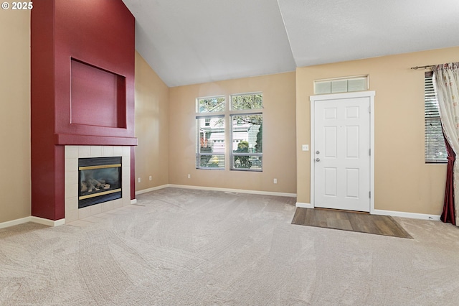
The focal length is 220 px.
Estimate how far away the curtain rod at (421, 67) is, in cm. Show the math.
Opposite edges: (410, 68), (434, 66)
True size ~ 40.4 cm
Apparent size = sqrt((434 - 410)**2 + (68 - 66)**2) = 24 px
Depth = focal length * true size / apparent size = 220 * 40.4 / 24 = 370.3 cm
